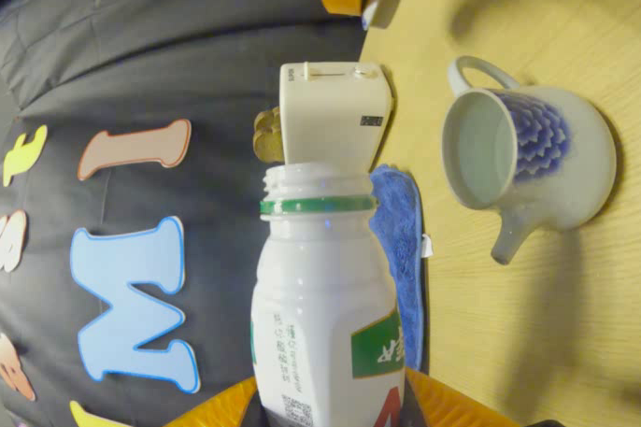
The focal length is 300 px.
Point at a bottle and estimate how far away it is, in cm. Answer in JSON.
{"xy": [327, 335], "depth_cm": 8.1}
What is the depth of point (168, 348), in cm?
47.5
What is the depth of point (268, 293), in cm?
8.9
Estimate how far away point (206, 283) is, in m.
0.516
